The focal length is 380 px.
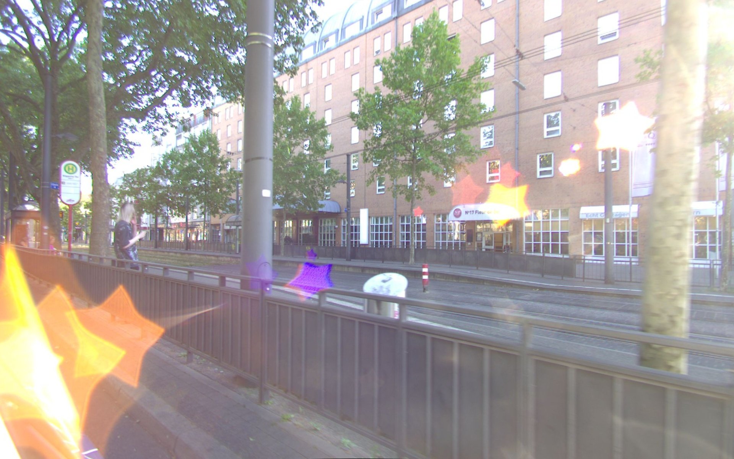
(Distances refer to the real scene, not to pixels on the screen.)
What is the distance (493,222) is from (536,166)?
5090 millimetres

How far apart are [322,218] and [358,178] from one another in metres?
7.04

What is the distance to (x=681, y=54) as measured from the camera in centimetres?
180

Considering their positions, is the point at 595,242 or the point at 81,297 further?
the point at 595,242

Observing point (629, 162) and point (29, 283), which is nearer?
point (29, 283)

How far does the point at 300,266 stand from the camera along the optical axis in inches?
825

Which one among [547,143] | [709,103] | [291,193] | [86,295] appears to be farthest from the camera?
[547,143]

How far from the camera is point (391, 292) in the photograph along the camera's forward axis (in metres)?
11.1

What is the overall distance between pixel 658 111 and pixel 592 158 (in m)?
27.4

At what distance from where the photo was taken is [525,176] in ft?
92.3

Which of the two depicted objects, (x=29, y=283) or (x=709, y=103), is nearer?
(x=709, y=103)

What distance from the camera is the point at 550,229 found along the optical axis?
27027mm

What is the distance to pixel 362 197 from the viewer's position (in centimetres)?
3924

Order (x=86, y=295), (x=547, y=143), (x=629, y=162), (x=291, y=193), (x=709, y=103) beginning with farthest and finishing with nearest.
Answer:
(x=547, y=143) → (x=291, y=193) → (x=629, y=162) → (x=86, y=295) → (x=709, y=103)

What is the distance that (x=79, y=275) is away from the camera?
7352 millimetres

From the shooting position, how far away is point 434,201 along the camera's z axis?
33370 mm

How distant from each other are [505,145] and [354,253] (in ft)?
49.9

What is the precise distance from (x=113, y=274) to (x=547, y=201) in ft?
89.3

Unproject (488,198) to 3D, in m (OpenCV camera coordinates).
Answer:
(9.99, -2.29, 30.03)

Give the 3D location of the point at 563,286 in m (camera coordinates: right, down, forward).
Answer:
(6.30, 1.76, 11.86)

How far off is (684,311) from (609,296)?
228cm

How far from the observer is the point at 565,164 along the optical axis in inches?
1035

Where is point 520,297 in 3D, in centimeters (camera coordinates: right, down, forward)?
(435, 183, 1044)
